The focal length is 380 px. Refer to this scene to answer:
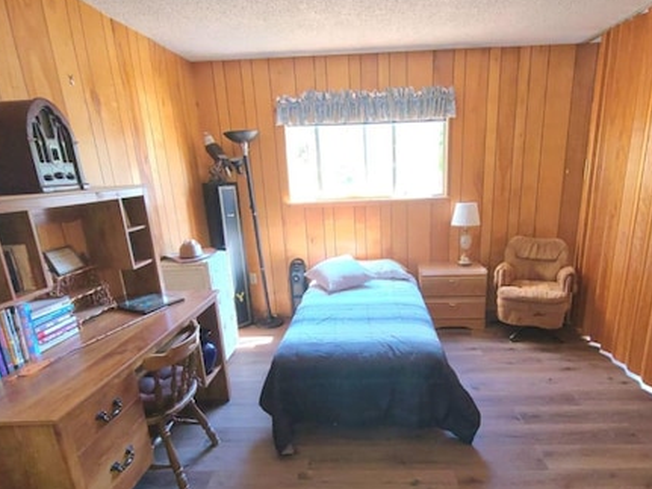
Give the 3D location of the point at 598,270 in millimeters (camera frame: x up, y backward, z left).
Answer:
(-223, -2947, -2287)

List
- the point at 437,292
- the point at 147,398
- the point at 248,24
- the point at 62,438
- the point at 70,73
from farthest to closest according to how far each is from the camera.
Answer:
the point at 437,292 → the point at 248,24 → the point at 70,73 → the point at 147,398 → the point at 62,438

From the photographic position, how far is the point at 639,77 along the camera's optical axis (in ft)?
8.29

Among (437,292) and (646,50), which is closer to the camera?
(646,50)

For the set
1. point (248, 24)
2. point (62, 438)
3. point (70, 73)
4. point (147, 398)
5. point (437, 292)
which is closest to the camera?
point (62, 438)

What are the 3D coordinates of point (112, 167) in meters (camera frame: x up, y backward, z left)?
(0.46, -2.61, 1.31)

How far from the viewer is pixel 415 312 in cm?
253

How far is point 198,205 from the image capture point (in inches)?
150

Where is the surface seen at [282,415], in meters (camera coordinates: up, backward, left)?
(-0.95, -2.05, 0.23)

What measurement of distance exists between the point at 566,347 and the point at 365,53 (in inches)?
122

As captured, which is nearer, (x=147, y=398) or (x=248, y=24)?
(x=147, y=398)

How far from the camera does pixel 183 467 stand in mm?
2038

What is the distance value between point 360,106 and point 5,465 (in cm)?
331

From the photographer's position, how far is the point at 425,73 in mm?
3488

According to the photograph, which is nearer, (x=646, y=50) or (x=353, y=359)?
(x=353, y=359)

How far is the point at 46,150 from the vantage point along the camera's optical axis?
6.03ft

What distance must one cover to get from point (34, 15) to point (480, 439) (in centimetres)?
317

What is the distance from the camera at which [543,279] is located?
3.36 metres

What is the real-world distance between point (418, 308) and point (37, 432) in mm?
2093

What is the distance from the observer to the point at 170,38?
10.2 ft

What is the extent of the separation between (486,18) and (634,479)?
2945 millimetres

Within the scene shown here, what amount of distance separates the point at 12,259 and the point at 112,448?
33.8 inches

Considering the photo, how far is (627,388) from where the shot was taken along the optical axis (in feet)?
7.65
